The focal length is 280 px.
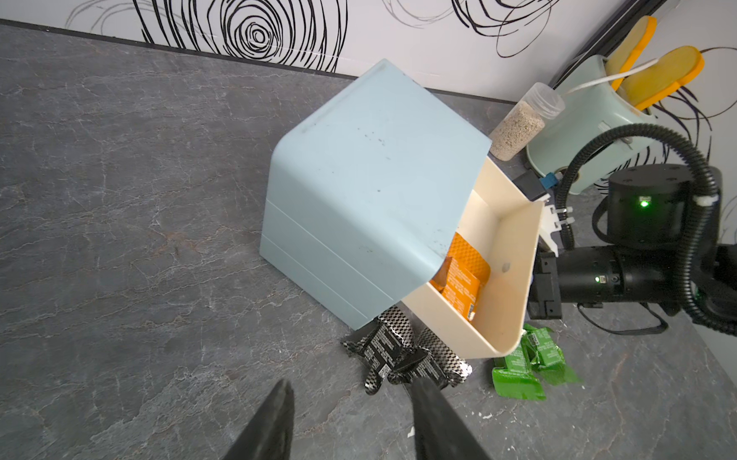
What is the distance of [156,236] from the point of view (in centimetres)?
27.7

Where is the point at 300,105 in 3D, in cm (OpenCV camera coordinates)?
(-11.0, -18.5, 44.3)

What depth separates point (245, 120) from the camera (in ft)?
1.273

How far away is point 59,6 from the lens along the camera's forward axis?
13.74 inches

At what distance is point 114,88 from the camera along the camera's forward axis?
335mm

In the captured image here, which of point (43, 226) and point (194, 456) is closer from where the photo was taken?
point (194, 456)

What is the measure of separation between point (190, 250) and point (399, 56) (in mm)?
522

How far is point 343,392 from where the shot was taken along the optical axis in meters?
0.280

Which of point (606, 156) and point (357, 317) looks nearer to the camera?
point (357, 317)

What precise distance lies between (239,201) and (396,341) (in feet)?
0.769

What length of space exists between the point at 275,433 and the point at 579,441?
1.464ft

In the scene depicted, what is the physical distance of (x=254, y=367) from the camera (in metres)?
0.260

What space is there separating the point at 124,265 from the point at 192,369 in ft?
0.377

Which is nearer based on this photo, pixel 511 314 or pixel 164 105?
pixel 511 314

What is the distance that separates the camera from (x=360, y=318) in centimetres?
27.3

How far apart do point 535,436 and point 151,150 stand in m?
0.546

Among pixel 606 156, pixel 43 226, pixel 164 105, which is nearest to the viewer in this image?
pixel 43 226

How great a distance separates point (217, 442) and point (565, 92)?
2.275 feet

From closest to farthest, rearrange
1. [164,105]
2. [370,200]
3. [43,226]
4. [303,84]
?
[370,200]
[43,226]
[164,105]
[303,84]

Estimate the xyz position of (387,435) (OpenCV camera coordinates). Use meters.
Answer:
(0.018, 0.189, 0.277)

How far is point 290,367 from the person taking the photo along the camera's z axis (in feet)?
0.891

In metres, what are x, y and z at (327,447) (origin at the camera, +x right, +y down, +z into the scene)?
(-0.038, 0.185, 0.254)

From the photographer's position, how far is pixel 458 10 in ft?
1.817
